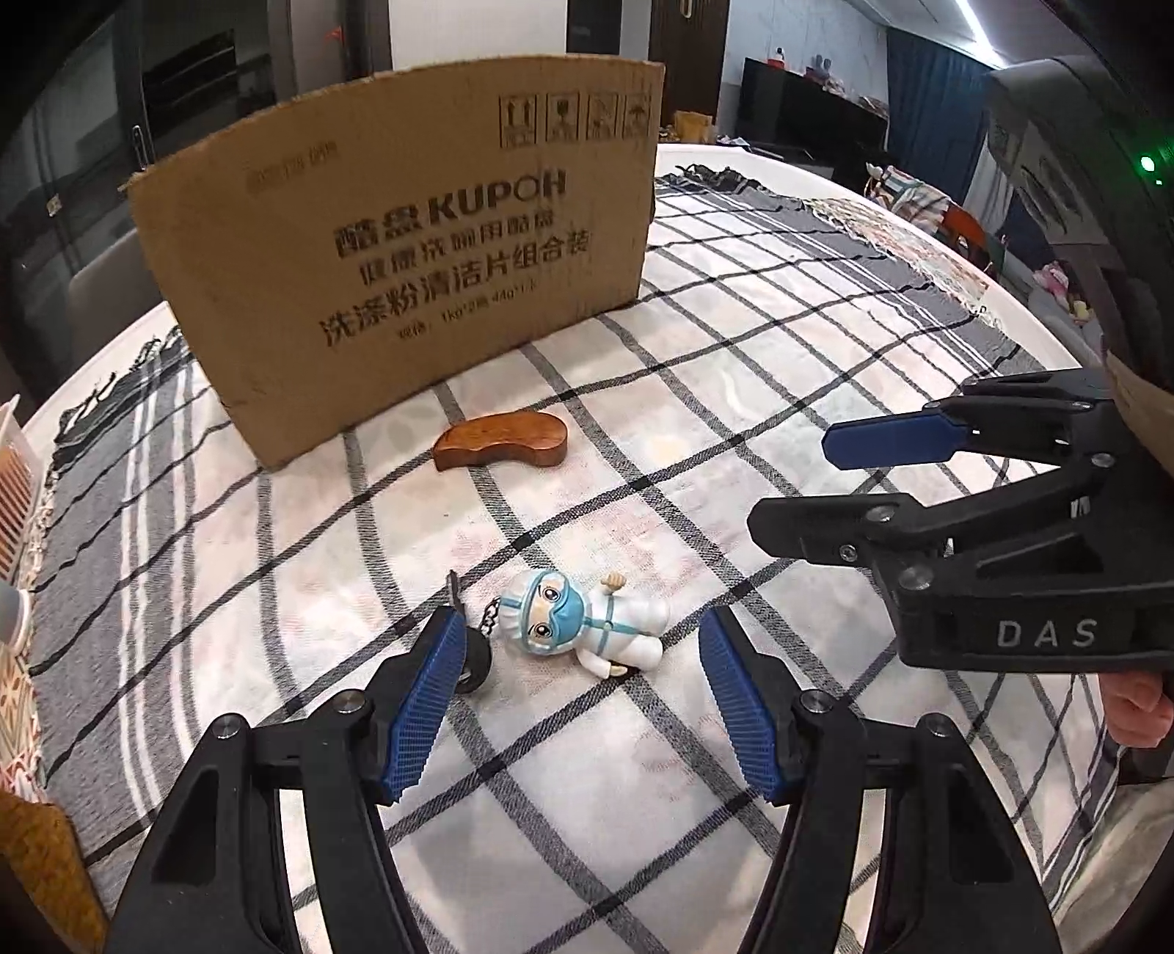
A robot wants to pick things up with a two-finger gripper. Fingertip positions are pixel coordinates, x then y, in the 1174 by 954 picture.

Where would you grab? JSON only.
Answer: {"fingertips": [[552, 702], [591, 557]]}

